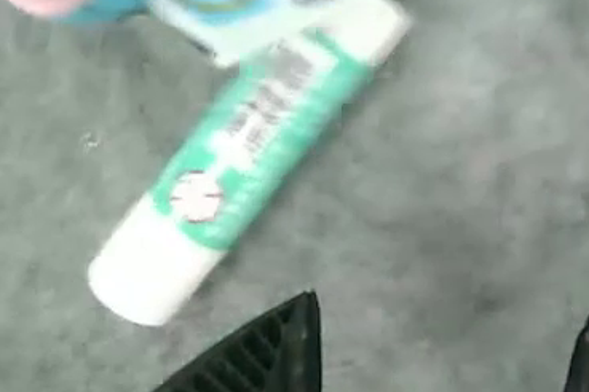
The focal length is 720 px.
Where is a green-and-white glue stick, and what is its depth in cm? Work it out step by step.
Position in the image: (268, 117)
Edges: (205, 117), (283, 177)
Apparent size = sqrt((283 - 205)**2 + (177 - 117)**2) = 98 px
Physical size ~ 1.9 cm
Depth = focal length * physical size / apparent size = 720 * 1.9 / 98 = 14.0 cm
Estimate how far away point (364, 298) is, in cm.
16.4
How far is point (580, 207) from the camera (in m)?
0.160
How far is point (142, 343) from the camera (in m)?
0.166
